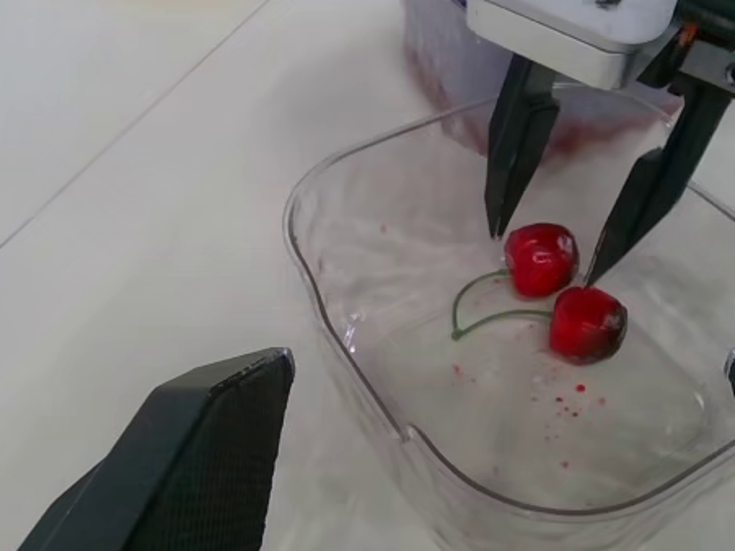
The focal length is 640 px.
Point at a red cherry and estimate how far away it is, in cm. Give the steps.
Pixel: (540, 248)
Endpoints: (541, 224), (541, 297)
Span in pixels = 297 − 224 = 73 px
Actual span ≈ 3.2 cm
Depth = focal length × actual span ÷ span in pixels = 640 × 3.2 ÷ 73 = 28.1 cm
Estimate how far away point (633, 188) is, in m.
0.230
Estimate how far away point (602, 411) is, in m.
0.247
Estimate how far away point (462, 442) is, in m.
0.235
